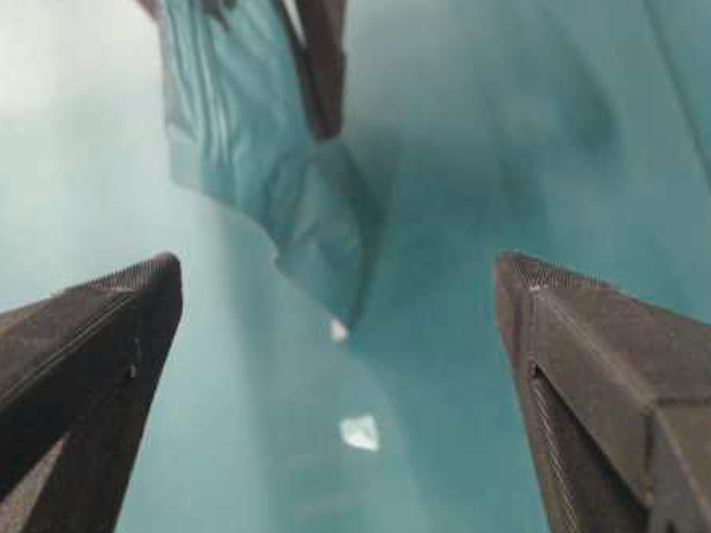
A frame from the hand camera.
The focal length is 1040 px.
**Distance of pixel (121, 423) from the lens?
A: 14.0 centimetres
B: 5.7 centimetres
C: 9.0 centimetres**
A

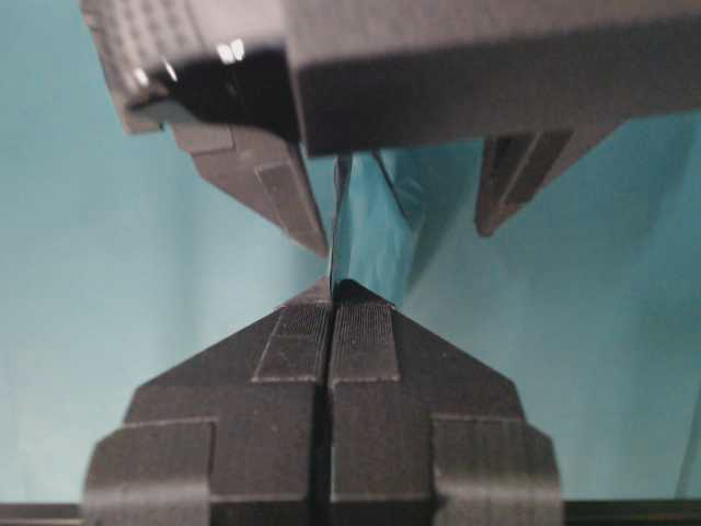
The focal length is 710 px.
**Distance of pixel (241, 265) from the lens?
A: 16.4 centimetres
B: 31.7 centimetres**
B

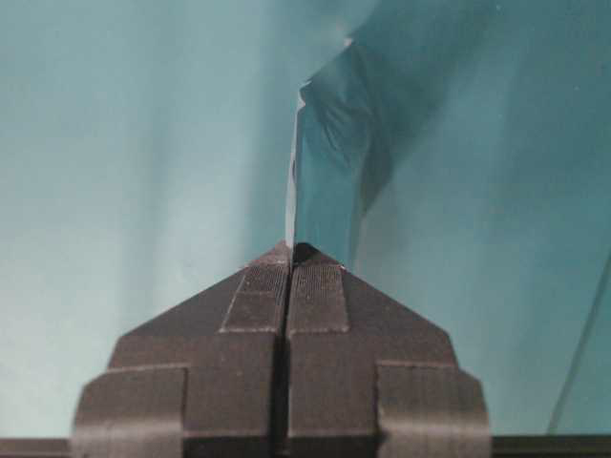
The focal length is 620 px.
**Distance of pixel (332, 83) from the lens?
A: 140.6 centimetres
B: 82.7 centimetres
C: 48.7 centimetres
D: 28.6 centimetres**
D

